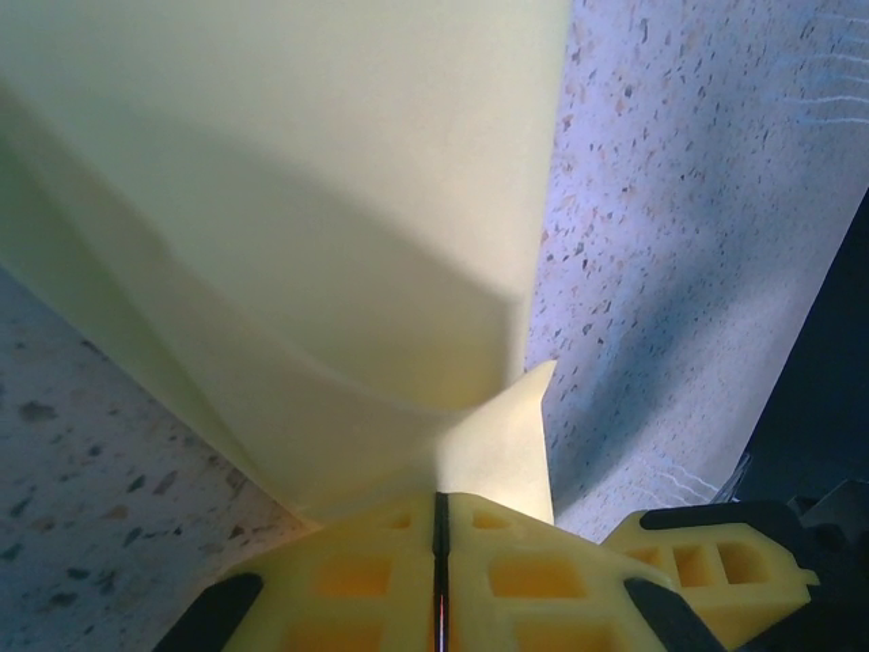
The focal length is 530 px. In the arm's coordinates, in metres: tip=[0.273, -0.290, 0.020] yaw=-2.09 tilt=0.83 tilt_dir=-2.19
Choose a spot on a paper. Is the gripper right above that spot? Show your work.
Paper: at (299, 204)
Going straight down, the gripper lands at: (404, 491)
Offset right in the image ≈ -0.015 m
Offset up in the image ≈ 0.058 m
Image right, in the arm's axes = (cos(yaw), sin(yaw)) = (cos(-2.09), sin(-2.09)) = (-0.496, -0.868)
Image up, in the arm's axes = (-sin(yaw), cos(yaw)) = (0.868, -0.496)
Move = offset right · image right + offset up · image up = -0.015 · (-0.496, -0.868) + 0.058 · (0.868, -0.496) = (0.058, -0.016) m
Target = tip + move = (0.273, -0.290) + (0.058, -0.016) = (0.331, -0.306) m
Length of the move = √(0.058² + (-0.016)²) = 0.060 m
Lined up (within 0.02 m)? 0.060 ≥ 0.02, so no
